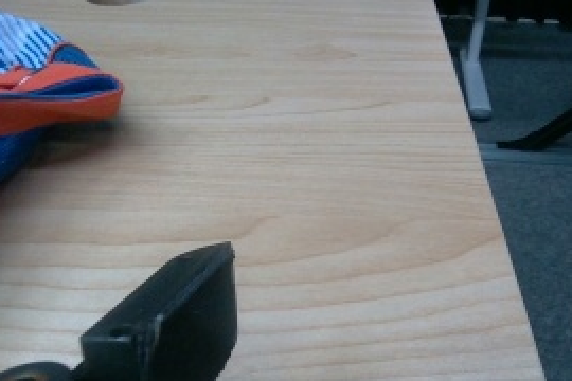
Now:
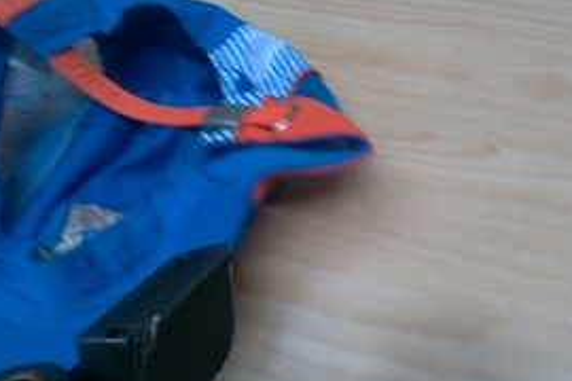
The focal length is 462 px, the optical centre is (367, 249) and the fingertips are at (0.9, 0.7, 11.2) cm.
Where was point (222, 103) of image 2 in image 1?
out of view
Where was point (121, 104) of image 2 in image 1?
out of view
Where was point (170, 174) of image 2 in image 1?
out of view
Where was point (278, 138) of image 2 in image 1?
[19, 90]
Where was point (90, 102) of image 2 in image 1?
out of view
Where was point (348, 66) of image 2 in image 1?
[127, 57]
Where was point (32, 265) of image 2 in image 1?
out of view
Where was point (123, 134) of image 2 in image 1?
out of view
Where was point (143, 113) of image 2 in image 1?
out of view
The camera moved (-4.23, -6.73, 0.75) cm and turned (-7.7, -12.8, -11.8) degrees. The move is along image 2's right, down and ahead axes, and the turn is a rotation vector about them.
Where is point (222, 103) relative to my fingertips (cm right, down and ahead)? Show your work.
Match in image 1: out of view, so can't triangulate
Depth by eye ~ 22.1 cm
Right of the camera = (x - centre x) * depth / focal length = (222 - 367) * 22.1 / 462 = -6.9 cm
Down from the camera = (y - centre y) * depth / focal length = (103 - 249) * 22.1 / 462 = -7.0 cm
Offset = (right, down, depth) - fingertips = (-6.9, -7.0, 22.1) - (0.9, 0.7, 11.2) = (-7.8, -7.7, 10.9) cm
Is that point where the fingertips would close? no
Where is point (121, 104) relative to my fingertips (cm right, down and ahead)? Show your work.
Match in image 1: out of view, so can't triangulate
Depth by eye ~ 20.9 cm
Right of the camera = (x - centre x) * depth / focal length = (121 - 367) * 20.9 / 462 = -11.1 cm
Down from the camera = (y - centre y) * depth / focal length = (104 - 249) * 20.9 / 462 = -6.6 cm
Offset = (right, down, depth) - fingertips = (-11.1, -6.6, 20.9) - (0.9, 0.7, 11.2) = (-12.0, -7.3, 9.7) cm
Is that point where the fingertips would close? no
